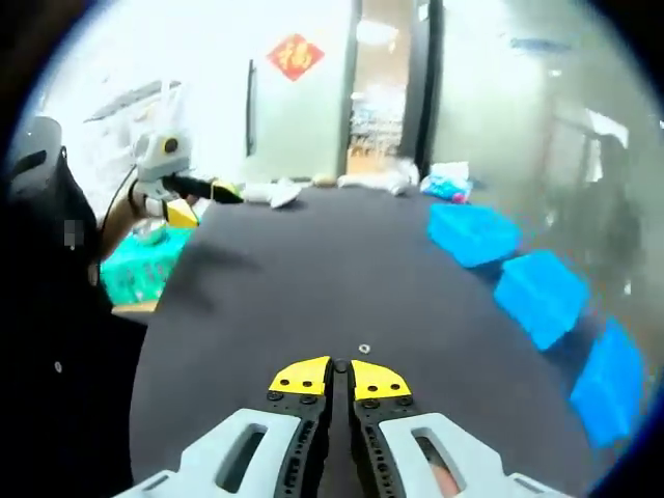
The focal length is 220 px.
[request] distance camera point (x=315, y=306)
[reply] Around 8.5 in.
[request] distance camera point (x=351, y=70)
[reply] Around 47.0 in.
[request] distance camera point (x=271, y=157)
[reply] Around 59.0 in.
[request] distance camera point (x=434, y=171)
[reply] Around 22.6 in.
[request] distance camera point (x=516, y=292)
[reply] Around 7.8 in.
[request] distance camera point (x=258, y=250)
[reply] Around 11.5 in.
